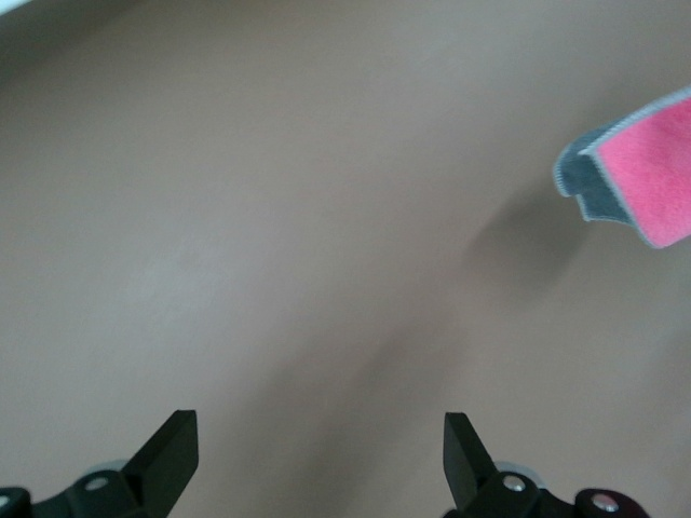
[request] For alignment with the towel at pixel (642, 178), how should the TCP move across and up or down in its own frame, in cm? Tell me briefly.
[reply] Shift 21.4 cm to the right and 11.0 cm up.
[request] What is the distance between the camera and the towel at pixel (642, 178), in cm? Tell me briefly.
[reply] I'd estimate 28.8 cm.
